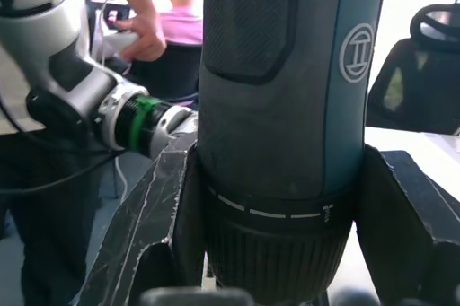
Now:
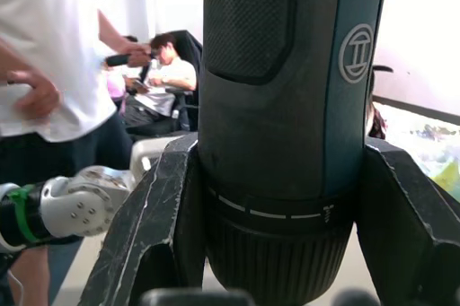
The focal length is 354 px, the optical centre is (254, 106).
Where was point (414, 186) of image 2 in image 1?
on the gripper
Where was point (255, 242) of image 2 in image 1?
on the gripper
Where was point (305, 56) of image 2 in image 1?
moved
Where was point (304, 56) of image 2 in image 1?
moved
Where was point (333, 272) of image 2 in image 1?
on the gripper
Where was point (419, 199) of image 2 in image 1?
on the gripper
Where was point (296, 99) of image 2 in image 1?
moved
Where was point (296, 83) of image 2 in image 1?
moved
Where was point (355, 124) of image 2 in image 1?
on the gripper
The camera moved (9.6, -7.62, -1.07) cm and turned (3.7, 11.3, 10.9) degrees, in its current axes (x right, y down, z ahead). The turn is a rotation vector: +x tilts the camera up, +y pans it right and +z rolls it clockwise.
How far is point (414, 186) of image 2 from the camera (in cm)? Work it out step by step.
In image 1: it moves with the camera, so can't triangulate
Depth ≈ 6.6 cm
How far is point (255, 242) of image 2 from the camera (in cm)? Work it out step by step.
In image 1: it moves with the camera, so can't triangulate
Depth ≈ 7.6 cm
